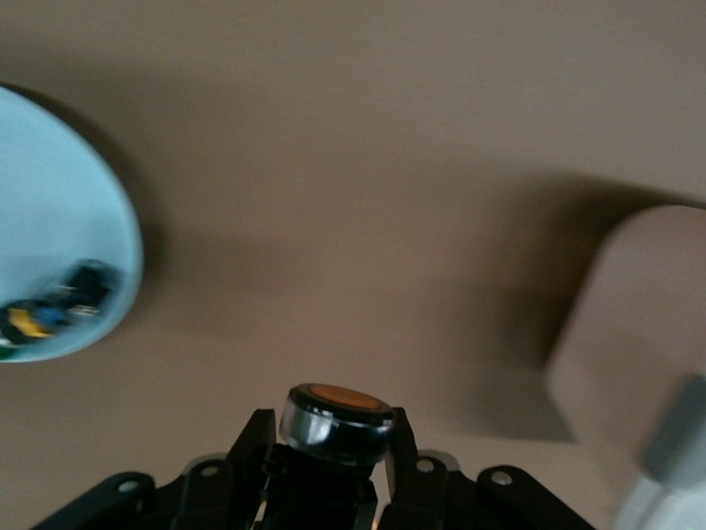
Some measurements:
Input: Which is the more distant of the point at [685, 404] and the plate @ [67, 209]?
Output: the plate @ [67, 209]
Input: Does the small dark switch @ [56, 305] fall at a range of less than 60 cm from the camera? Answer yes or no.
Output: yes
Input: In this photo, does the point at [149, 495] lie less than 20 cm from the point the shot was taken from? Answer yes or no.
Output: yes
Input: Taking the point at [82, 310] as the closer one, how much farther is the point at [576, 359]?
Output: about 4.3 cm
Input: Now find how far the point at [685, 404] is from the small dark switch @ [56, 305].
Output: about 35.8 cm
